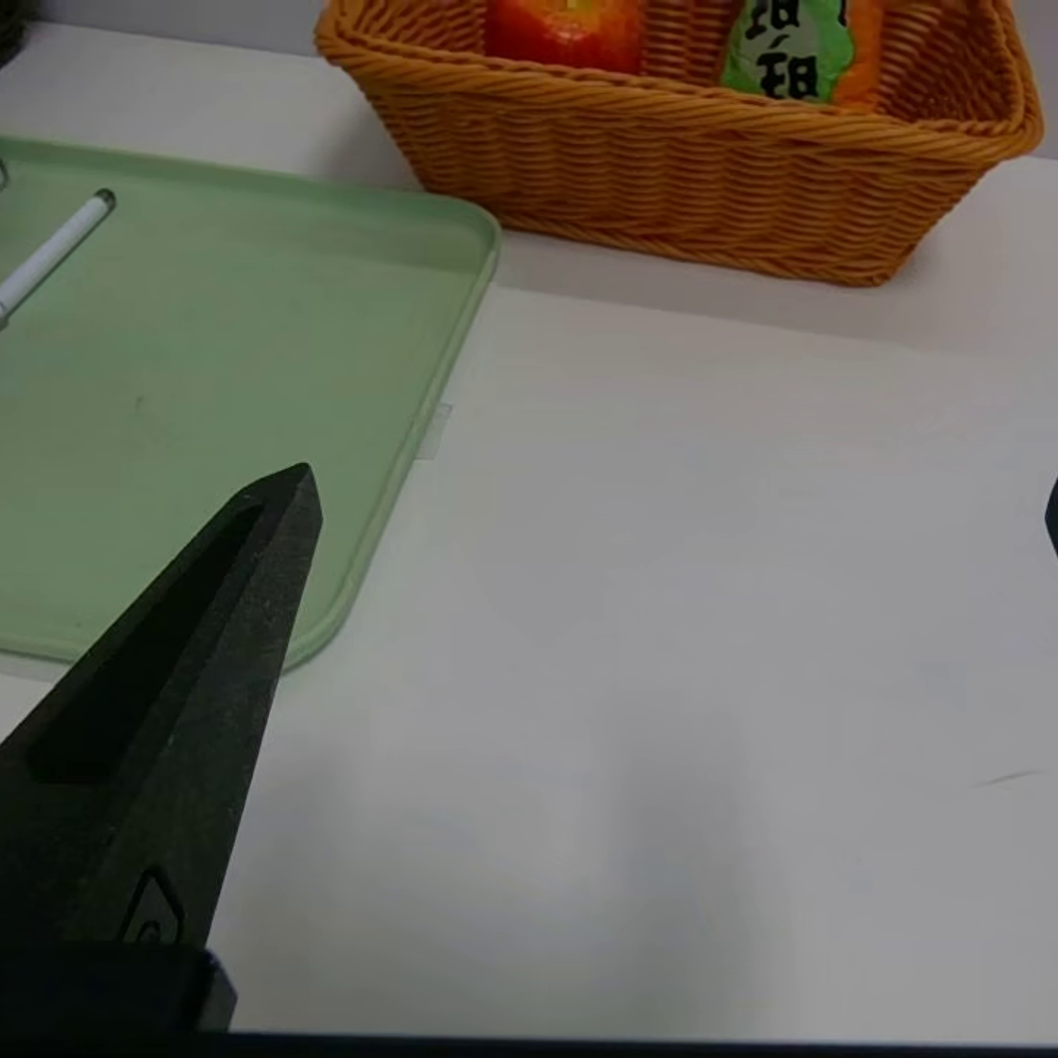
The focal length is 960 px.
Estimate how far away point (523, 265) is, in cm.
43.1
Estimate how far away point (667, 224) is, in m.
0.43
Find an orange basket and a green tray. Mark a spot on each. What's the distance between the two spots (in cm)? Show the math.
Orange basket: pixel (653, 163), depth ≈ 39.4 cm
Green tray: pixel (228, 350), depth ≈ 36.8 cm
Difference across the image ≈ 18.4 cm
Depth difference = 39.4 - 36.8 = 2.6 cm
Total distance = √(difference across the image² + depth difference²) = √(18.4² + 2.6²) = 18.6 cm
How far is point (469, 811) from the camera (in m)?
0.25
